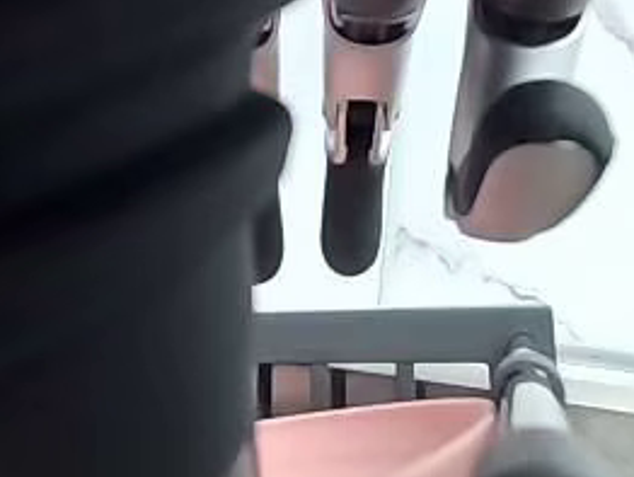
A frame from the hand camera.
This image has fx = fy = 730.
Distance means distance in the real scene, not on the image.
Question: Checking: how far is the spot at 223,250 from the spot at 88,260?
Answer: About 1.3 cm.

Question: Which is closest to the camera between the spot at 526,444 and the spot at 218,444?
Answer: It looks like the spot at 218,444 is nearer.

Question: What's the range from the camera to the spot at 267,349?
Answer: I'd estimate 27.6 cm.

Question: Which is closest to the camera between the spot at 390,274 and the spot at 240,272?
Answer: The spot at 240,272 is in front.

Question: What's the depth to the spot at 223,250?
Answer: The depth is 6.4 cm.

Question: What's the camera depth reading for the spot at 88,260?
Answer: It's about 5.5 cm away.

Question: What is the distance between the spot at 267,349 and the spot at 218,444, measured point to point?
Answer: That's roughly 20.5 cm.

